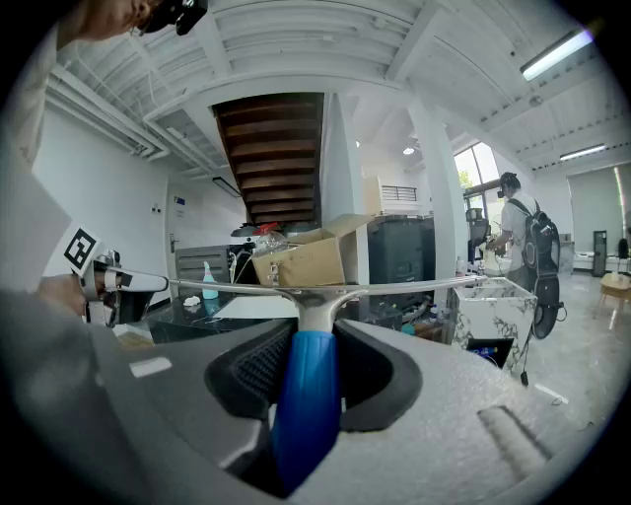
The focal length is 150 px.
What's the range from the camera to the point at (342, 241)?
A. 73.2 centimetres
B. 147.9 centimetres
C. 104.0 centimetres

B

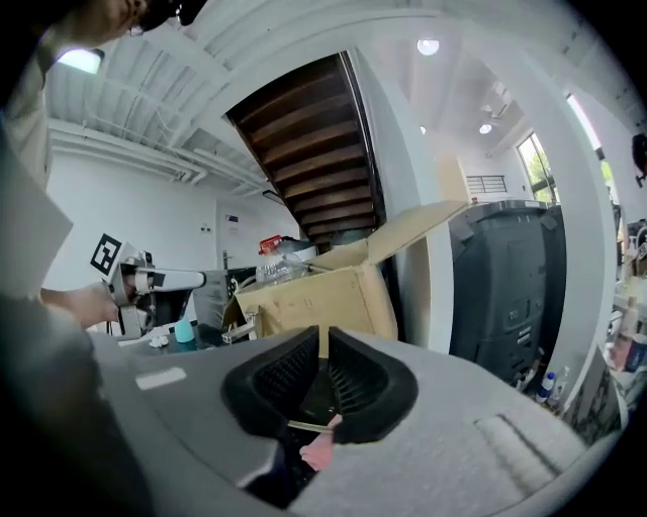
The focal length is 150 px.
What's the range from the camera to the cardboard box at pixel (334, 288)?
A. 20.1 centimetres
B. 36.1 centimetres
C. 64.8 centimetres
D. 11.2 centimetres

B

